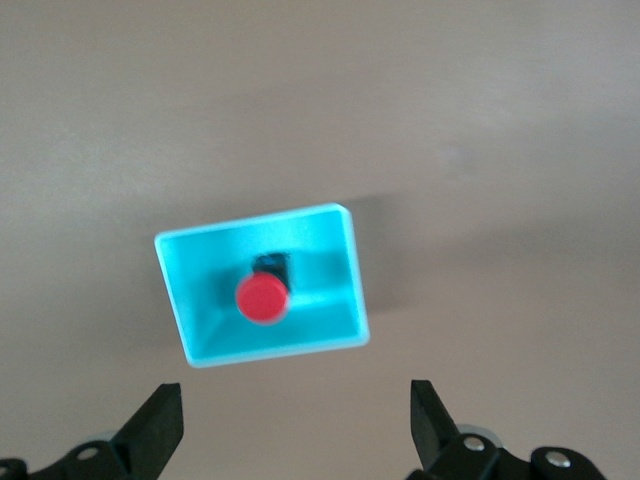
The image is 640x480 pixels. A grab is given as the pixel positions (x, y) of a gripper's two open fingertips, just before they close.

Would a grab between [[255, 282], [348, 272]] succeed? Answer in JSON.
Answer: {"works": false, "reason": "finger_hits_object"}

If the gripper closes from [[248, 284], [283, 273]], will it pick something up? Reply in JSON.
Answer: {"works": false, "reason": "too_narrow"}

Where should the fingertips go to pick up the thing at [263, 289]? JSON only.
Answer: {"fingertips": [[234, 270], [302, 302]]}

